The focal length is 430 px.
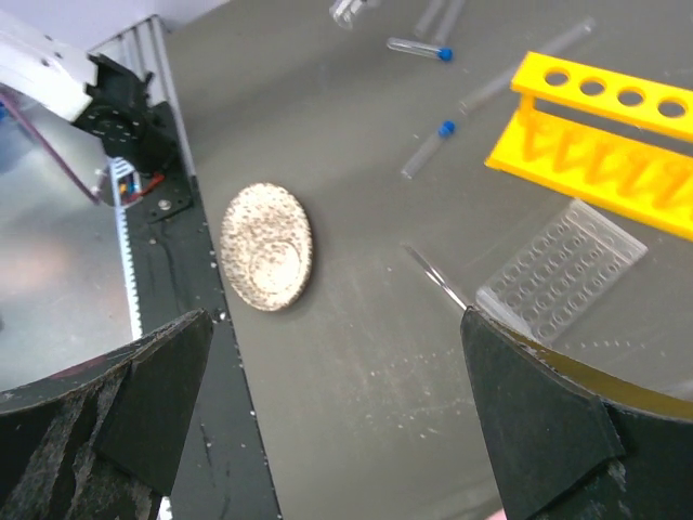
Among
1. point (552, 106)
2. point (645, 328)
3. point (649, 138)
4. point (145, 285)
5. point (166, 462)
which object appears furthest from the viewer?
point (145, 285)

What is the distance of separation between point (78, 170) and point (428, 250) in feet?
1.81

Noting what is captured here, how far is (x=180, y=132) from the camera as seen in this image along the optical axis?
0.62m

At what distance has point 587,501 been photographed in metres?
0.07

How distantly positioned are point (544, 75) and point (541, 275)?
0.607ft

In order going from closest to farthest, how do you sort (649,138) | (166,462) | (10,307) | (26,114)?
(166,462) < (649,138) < (10,307) < (26,114)

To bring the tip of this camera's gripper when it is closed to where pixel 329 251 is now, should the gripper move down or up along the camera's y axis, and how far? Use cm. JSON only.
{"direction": "up", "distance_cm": 3.4}

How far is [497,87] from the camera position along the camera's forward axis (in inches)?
19.69

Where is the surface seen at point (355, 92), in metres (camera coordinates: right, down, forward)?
(0.012, -0.224, 0.555)

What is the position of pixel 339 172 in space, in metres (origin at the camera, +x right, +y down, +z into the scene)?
(-0.008, -0.111, 0.521)

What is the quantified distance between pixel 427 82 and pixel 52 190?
57.8 cm

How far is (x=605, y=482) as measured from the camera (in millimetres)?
69

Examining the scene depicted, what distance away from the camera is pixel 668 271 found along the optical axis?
0.39 m

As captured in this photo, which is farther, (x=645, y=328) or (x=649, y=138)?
(x=649, y=138)

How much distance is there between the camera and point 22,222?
0.64m

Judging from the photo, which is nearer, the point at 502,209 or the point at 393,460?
the point at 393,460

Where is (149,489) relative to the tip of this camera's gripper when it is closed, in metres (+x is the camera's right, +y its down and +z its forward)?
(-0.045, 0.036, -0.045)

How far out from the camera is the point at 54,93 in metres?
0.45

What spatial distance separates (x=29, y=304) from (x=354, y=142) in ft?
1.63

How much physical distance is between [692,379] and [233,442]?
43.2 centimetres

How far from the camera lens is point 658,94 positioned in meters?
0.35

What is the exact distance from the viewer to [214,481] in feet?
1.43

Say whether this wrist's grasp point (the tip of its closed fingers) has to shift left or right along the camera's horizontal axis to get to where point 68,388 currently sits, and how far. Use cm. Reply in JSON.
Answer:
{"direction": "left", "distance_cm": 5.1}

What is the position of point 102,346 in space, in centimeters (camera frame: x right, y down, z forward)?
(-30.5, 10.3, 52.6)

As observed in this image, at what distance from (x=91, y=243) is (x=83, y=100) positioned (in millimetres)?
212

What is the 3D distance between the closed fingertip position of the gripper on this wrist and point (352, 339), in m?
0.31

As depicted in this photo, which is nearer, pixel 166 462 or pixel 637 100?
pixel 166 462
